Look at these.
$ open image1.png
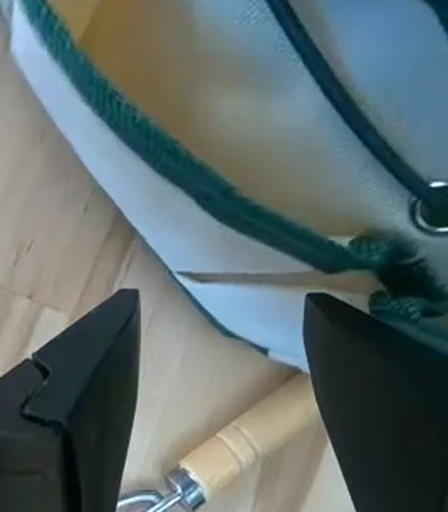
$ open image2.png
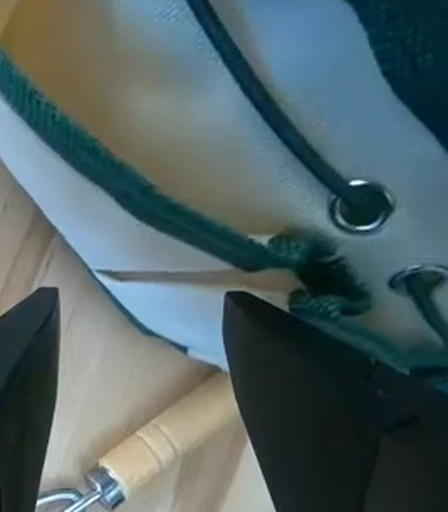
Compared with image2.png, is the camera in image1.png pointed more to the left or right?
Left.
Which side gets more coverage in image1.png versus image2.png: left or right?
Left.
